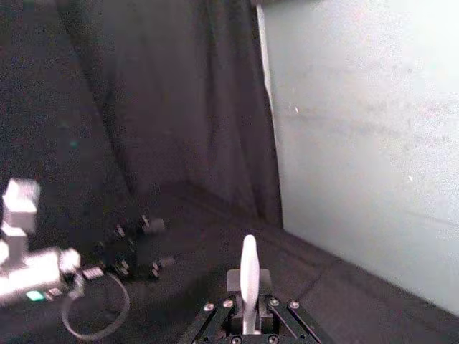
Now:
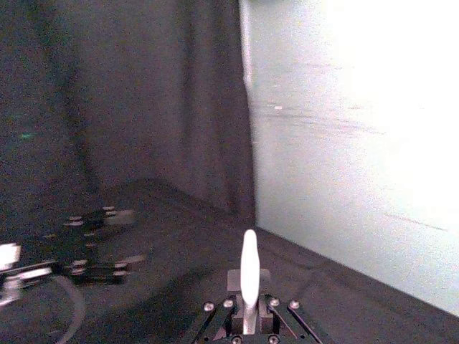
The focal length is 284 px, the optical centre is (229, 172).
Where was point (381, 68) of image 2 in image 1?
[396, 71]
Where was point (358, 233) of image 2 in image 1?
[379, 230]
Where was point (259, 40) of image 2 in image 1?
[276, 44]
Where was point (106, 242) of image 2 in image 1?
[143, 243]
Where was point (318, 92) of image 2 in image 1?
[335, 94]
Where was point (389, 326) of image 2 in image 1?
[387, 325]
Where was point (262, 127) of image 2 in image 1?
[284, 128]
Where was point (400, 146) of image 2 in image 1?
[418, 147]
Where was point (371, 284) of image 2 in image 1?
[376, 286]
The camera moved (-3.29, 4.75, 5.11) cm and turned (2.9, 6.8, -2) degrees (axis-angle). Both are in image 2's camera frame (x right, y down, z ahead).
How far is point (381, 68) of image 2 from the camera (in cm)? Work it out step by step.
Match in image 1: (396, 71)
Lens distortion: small
Corrected for the turn = (396, 71) rotated by (-2.9, -6.8, 2) degrees = (354, 97)
Parallax in y = 97 - 68 = 29 px
Pixels from centre = 97 - 172 = -75 px
Depth = (focal length * move down - pixels from centre * move ahead) / parallax = (284 * 4.75 - (-75) * 5.11) / 29 = (1349 - (-383.25)) / 29 = 1732.25 / 29 = 59.7 cm
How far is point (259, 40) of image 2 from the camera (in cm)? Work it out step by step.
Match in image 1: (276, 44)
Lens distortion: small
Corrected for the turn = (276, 44) rotated by (-2.9, -6.8, 2) degrees = (245, 64)
Parallax in y = 64 - 40 = 24 px
Pixels from centre = 64 - 172 = -108 px
Depth = (focal length * move down - pixels from centre * move ahead) / parallax = (284 * 4.75 - (-108) * 5.11) / 24 = (1349 - (-551.88)) / 24 = 1900.88 / 24 = 79.2 cm
